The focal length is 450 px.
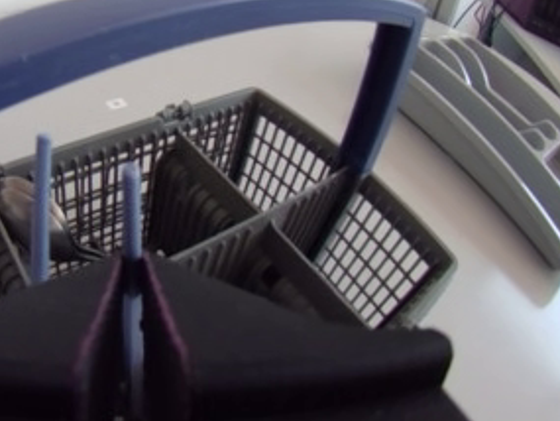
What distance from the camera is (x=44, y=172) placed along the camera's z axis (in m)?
0.098

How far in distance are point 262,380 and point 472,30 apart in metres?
1.615

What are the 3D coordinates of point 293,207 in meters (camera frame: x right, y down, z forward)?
(0.007, -0.001, 0.209)

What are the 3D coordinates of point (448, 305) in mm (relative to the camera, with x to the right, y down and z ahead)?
(142, 78, 342)

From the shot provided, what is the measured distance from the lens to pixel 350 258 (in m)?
0.267

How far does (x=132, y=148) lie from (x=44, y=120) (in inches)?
7.96

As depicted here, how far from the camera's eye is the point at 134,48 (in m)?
0.072

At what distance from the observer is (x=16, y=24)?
6.3 cm

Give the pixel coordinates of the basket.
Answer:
(386,248)

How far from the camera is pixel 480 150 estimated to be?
1.446 ft

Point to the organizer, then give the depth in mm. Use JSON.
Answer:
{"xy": [504, 120], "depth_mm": 484}

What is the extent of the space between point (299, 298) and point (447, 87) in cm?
43.8

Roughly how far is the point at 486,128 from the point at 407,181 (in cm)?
16.2

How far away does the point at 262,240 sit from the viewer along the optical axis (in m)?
0.201

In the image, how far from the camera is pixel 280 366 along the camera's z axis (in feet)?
0.144

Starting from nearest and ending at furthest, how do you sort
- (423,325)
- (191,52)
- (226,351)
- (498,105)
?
(226,351) → (423,325) → (191,52) → (498,105)

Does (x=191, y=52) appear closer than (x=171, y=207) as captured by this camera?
No

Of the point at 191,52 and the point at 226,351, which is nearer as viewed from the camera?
the point at 226,351

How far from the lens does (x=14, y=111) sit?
0.347m
